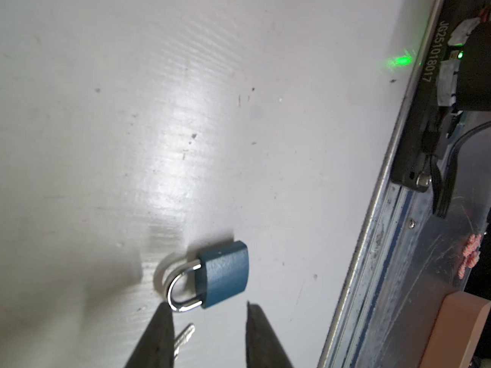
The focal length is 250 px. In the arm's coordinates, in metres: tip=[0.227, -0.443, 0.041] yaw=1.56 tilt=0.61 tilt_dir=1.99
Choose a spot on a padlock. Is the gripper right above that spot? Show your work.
Padlock: at (222, 275)
Spot straight below the gripper: (178, 284)
Gap right in the image ≈ 0.017 m
Gap up in the image ≈ 0.003 m
Image right, in the arm's axes = (cos(yaw), sin(yaw)) = (cos(1.56), sin(1.56)) = (0.011, 1.000)
Image up, in the arm's axes = (-sin(yaw), cos(yaw)) = (-1.000, 0.011)
Move = gap right × image right + gap up × image up = 0.017 × (0.011, 1.000) + 0.003 × (-1.000, 0.011) = (-0.003, 0.017) m
Target = tip + move = (0.227, -0.443) + (-0.003, 0.017) = (0.224, -0.426) m
Distance to move = √((-0.003)² + 0.017²) = 0.017 m
Lined up (within 0.02 m)? 0.017 < 0.02, so yes
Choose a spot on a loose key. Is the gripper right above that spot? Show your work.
Loose key: at (185, 336)
Spot straight below the gripper: (178, 284)
Gap right in the image ≈ 0.002 m
Gap up in the image ≈ -0.028 m
Image right, in the arm's axes = (cos(yaw), sin(yaw)) = (cos(1.56), sin(1.56)) = (0.011, 1.000)
Image up, in the arm's axes = (-sin(yaw), cos(yaw)) = (-1.000, 0.011)
Move = gap right × image right + gap up × image up = 0.002 × (0.011, 1.000) + (-0.028) × (-1.000, 0.011) = (0.028, 0.002) m
Target = tip + move = (0.227, -0.443) + (0.028, 0.002) = (0.255, -0.441) m
Distance to move = √(0.028² + 0.002²) = 0.028 m
Lined up (within 0.02 m)? 0.028 ≥ 0.02, so no
